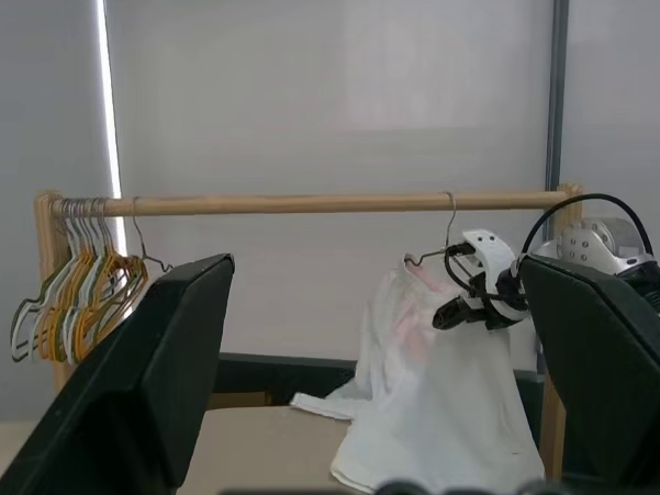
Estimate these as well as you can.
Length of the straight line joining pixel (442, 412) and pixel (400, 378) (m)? 0.072m
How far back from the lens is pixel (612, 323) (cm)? 7.2cm
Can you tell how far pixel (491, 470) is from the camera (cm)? 53.0cm
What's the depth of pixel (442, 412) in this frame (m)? 0.571m
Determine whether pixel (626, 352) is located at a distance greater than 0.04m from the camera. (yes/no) Yes
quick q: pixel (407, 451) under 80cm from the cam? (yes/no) Yes
